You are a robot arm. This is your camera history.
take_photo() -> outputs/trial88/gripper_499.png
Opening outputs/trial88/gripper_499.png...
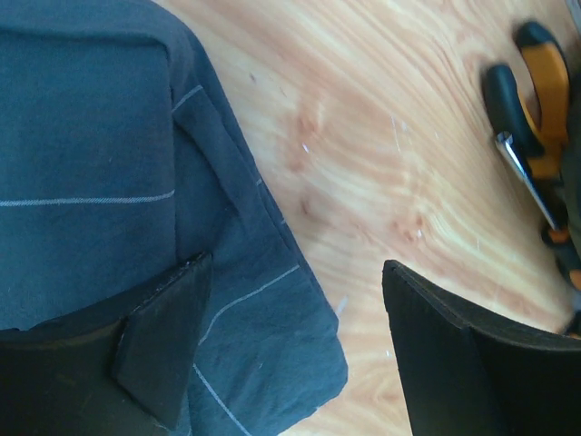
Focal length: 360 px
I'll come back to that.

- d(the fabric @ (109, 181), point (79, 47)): 4 centimetres
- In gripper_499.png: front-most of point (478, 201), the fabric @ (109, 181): The fabric @ (109, 181)
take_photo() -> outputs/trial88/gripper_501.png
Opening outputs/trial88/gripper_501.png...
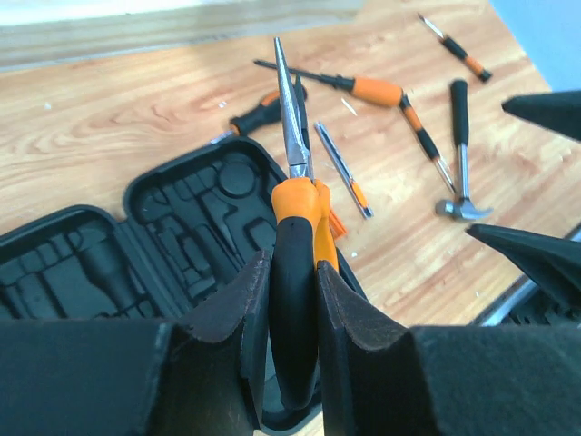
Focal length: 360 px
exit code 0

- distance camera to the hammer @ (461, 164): 46 centimetres
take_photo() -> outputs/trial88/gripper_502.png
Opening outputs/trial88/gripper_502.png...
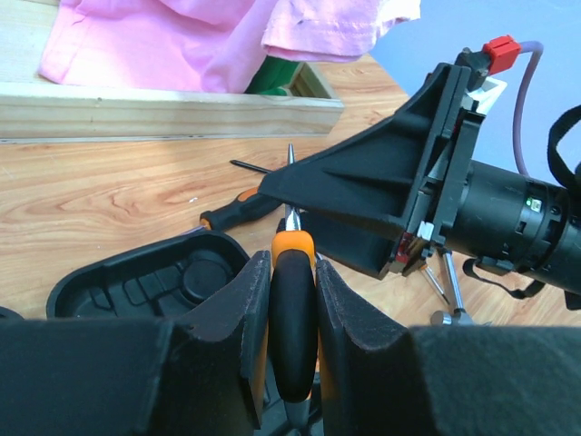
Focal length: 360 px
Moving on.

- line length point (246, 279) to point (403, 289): 32 centimetres
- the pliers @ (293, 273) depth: 13 centimetres
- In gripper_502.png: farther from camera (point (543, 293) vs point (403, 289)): Point (543, 293)
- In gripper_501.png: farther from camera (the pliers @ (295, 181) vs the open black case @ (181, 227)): The open black case
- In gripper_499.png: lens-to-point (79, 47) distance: 11 centimetres
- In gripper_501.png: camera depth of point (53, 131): 33 centimetres
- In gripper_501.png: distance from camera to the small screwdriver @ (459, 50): 52 centimetres
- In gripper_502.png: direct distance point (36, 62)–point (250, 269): 39 centimetres
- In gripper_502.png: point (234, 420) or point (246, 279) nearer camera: Point (234, 420)
